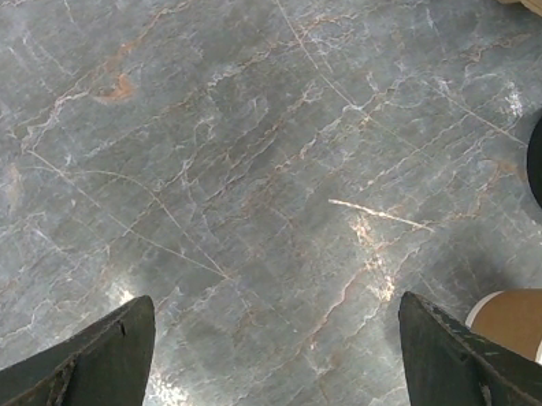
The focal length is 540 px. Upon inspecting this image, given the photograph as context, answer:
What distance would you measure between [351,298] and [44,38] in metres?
0.225

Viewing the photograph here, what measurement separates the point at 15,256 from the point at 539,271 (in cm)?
31.6

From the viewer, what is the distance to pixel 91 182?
0.297 m

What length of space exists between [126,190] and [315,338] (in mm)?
138

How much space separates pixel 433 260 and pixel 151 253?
0.170 meters

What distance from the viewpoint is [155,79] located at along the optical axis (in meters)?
0.305

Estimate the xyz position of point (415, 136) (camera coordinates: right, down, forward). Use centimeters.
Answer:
(8.8, -4.1, 33.0)

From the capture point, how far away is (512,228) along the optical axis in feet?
1.110

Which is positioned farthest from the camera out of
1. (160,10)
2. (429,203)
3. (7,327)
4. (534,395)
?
(429,203)

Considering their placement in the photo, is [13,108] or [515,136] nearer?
[13,108]

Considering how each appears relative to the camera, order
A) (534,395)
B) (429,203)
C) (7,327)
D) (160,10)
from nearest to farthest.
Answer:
(534,395)
(7,327)
(160,10)
(429,203)

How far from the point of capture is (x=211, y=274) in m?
0.306

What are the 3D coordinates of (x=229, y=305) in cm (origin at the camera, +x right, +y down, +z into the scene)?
(-2.4, 5.9, 30.7)

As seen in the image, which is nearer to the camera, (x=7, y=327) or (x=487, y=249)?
(x=7, y=327)

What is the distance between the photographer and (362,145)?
0.324 meters

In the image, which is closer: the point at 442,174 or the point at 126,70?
the point at 126,70

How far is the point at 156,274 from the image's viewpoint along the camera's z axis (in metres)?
0.301

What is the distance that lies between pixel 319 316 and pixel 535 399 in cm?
24.5

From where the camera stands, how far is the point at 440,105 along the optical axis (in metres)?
0.333

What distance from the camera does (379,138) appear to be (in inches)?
12.83

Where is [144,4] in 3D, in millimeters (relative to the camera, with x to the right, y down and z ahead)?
(-70, -110, 306)

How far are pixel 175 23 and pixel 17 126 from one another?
0.103 meters

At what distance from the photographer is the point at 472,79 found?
1.107ft
